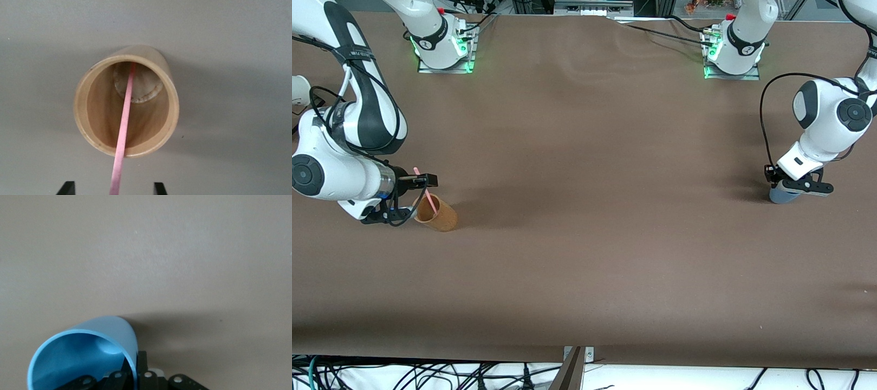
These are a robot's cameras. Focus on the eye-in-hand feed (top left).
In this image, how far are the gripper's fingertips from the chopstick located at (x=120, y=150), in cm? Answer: 3.7 centimeters
